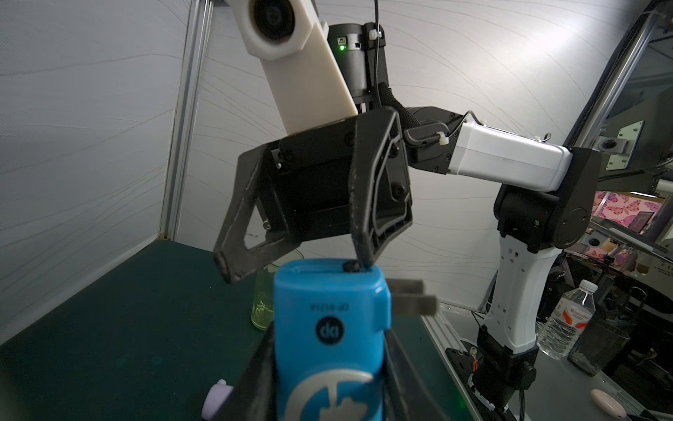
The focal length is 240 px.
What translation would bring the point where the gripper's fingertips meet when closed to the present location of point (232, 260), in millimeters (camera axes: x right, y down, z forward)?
(-46, -26, 12)

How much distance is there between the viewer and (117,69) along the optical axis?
1.215ft

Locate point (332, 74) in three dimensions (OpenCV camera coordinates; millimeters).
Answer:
(0, -68, 133)

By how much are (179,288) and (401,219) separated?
0.509 metres

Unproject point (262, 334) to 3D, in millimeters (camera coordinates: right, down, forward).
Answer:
(-133, 229, 441)

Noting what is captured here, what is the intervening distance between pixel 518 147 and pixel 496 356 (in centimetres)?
36.1

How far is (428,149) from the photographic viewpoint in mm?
249

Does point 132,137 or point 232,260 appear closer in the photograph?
point 232,260

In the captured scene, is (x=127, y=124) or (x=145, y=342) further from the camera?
(x=127, y=124)

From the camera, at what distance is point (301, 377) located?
6.9 centimetres

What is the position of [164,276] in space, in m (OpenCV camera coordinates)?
(-0.353, 0.144, 0.494)

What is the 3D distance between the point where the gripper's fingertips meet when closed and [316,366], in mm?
28

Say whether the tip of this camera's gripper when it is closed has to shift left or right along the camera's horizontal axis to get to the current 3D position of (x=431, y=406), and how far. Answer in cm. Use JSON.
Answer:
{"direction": "right", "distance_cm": 2.5}

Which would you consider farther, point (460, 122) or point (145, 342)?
point (145, 342)

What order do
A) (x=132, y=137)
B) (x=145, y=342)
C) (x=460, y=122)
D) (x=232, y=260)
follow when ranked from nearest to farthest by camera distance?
(x=232, y=260)
(x=460, y=122)
(x=145, y=342)
(x=132, y=137)

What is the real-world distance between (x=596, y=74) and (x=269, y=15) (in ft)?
2.886

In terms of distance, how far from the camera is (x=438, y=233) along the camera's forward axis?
2.287 feet

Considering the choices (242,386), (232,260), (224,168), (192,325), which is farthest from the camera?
(224,168)

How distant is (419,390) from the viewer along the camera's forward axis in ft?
0.209

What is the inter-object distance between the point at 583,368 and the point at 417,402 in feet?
3.172

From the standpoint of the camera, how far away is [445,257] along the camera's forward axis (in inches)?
28.30

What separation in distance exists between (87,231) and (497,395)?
2.552 ft

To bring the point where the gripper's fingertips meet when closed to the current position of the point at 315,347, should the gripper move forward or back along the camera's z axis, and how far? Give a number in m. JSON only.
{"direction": "back", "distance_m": 0.026}

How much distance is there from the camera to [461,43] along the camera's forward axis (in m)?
0.569

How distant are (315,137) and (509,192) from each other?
0.368m

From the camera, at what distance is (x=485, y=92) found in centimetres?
59.9

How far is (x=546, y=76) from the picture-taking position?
59.6cm
